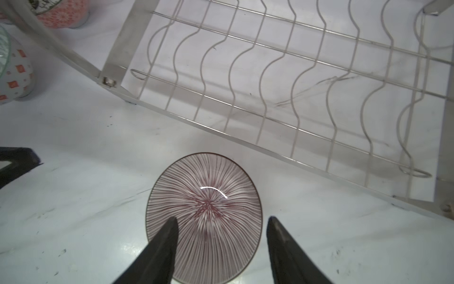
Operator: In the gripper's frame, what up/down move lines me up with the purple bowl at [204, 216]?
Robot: down by 8.4cm
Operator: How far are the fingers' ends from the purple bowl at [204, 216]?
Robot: approximately 11.2cm
